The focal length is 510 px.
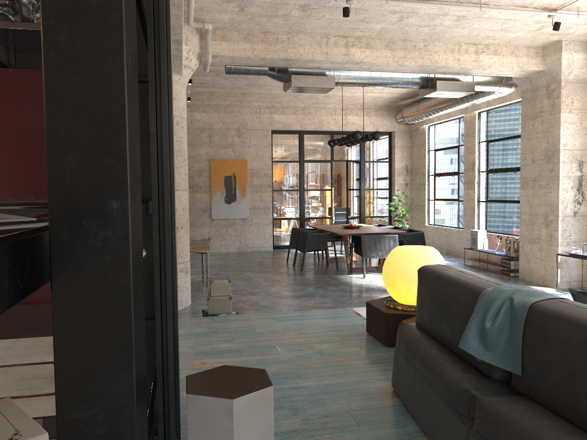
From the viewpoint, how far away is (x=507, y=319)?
1811 millimetres

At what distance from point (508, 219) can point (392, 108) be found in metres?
5.07

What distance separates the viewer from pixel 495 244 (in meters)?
10.2

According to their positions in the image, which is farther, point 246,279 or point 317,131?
point 317,131

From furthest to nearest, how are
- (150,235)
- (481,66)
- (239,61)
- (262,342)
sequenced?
(481,66)
(239,61)
(262,342)
(150,235)

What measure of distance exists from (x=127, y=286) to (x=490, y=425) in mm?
1664

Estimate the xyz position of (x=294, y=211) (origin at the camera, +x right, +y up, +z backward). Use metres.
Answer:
(0.02, 0.24, -13.50)

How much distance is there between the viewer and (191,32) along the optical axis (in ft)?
20.9

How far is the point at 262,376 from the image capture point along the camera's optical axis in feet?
6.51

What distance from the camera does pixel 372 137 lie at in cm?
954

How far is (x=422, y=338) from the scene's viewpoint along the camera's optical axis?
241cm

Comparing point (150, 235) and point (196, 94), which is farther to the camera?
point (196, 94)

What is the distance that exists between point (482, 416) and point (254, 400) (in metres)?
0.78

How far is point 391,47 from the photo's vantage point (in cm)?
718

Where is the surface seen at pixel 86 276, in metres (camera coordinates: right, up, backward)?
(-0.11, -0.03, -0.26)

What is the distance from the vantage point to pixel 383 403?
2548mm

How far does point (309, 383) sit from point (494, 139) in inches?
345

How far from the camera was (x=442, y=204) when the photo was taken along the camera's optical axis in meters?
12.4

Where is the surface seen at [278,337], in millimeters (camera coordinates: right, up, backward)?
(-111, -862, -3718)

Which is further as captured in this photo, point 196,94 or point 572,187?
point 196,94

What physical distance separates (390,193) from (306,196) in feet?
7.84

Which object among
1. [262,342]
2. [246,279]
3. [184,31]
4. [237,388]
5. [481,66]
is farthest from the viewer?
[246,279]

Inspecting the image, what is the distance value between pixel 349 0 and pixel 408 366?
437 cm
